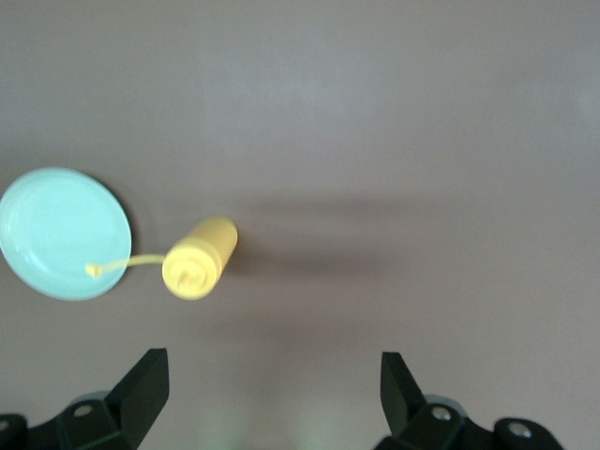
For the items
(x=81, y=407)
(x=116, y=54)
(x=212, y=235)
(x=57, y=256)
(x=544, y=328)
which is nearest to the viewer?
(x=81, y=407)

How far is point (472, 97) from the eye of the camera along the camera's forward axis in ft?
1.69

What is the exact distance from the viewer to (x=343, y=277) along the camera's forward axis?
580 mm

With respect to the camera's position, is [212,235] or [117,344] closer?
[212,235]

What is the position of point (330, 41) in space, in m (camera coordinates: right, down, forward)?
(0.039, -0.255, 0.497)

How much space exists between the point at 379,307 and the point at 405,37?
40.4 centimetres

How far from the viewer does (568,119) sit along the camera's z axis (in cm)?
52.2

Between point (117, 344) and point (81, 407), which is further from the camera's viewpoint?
point (117, 344)

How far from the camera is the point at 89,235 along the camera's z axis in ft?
1.83

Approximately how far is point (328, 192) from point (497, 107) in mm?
271

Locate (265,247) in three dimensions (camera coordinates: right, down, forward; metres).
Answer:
(-0.057, 0.032, 0.568)

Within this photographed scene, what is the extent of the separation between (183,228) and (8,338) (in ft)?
1.20

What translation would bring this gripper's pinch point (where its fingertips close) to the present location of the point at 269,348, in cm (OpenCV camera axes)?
(-4.5, 14.5, 44.8)

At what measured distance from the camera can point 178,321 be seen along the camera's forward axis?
0.60 meters

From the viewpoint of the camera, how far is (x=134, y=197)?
54.9 centimetres

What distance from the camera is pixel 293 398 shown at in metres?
0.64

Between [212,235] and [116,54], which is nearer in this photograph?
[212,235]

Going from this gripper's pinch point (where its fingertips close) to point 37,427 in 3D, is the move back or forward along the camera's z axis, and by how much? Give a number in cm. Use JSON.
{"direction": "back", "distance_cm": 6.0}

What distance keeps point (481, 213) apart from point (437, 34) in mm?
267

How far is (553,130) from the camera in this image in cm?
52.6

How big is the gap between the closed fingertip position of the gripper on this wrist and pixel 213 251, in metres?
0.28

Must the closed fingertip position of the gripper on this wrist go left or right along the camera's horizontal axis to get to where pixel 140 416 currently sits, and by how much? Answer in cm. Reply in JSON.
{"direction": "left", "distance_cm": 4.6}

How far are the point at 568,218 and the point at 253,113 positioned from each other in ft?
1.67

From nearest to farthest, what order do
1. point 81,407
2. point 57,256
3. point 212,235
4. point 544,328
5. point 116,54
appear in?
1. point 81,407
2. point 212,235
3. point 116,54
4. point 57,256
5. point 544,328

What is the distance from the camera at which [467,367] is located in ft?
2.04

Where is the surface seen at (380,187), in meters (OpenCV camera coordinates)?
(0.117, -0.058, 0.546)

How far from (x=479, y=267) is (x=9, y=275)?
754 mm
